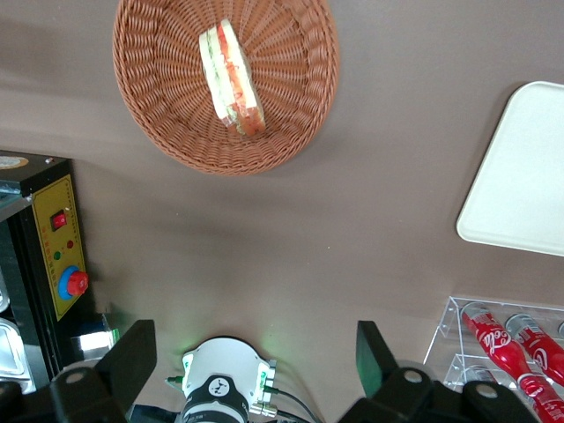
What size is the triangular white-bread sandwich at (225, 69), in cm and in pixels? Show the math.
Real span: about 14.3 cm
Opposite edges: (213, 27), (246, 134)
Span in the image = sqrt((246 - 213)^2 + (134 - 27)^2) = 112 px
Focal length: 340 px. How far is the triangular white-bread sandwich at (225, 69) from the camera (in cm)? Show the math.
Depth = focal length * real span / span in the image = 340 * 14.3 / 112 = 43.4 cm
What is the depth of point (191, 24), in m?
0.462
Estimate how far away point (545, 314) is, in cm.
67.0
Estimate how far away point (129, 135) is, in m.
0.541
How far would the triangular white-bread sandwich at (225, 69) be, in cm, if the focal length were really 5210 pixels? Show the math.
Depth = focal length * real span / span in the image = 5210 * 14.3 / 112 = 665.2 cm
